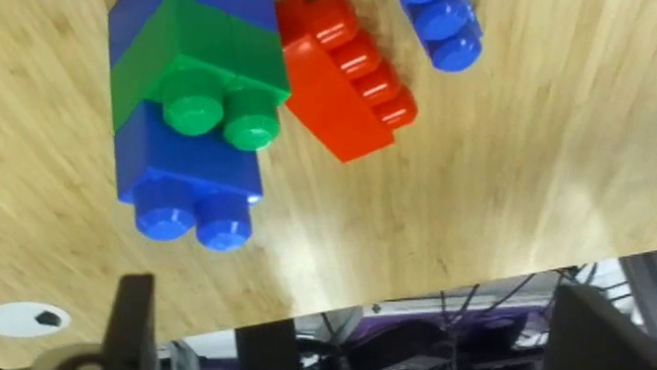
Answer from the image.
How do the spot at pixel 70,4 and the spot at pixel 280,329 compare, which is closer to the camera?

I'd say the spot at pixel 70,4.

Judging from the image, how far is the spot at pixel 399,242 from the spot at pixel 70,4?

Straight line: 0.404 m.

Distance from the spot at pixel 350,368 to the spot at pixel 612,36?

~0.665 m

At what distance from the camera does the spot at pixel 247,161 appear?

Roughly 0.348 m from the viewpoint.

The spot at pixel 612,36 vs the spot at pixel 350,368, which is nearer the lens?

the spot at pixel 612,36

How far is the spot at pixel 280,329 from the spot at pixel 452,296?

Close to 0.236 m.

What is the depth value of the spot at pixel 452,296?

Roughly 0.892 m.

